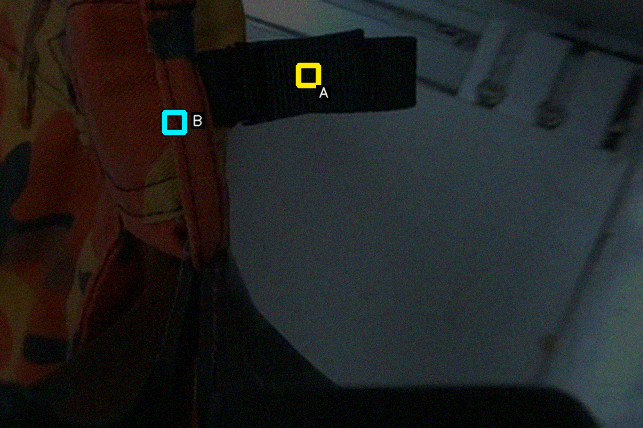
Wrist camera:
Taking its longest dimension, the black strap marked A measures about 4.3 centimeters.
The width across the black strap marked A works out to 1.5 centimeters.
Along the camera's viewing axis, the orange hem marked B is 12.9 centimeters out.
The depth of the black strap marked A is 13.6 centimeters.
